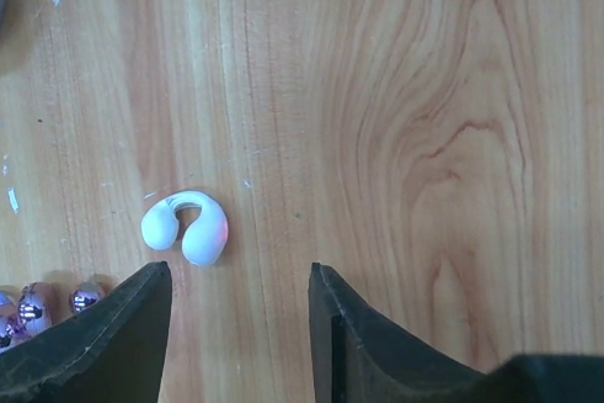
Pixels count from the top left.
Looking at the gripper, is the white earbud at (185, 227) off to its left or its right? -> left
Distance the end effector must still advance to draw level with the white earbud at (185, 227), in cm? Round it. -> 3 cm
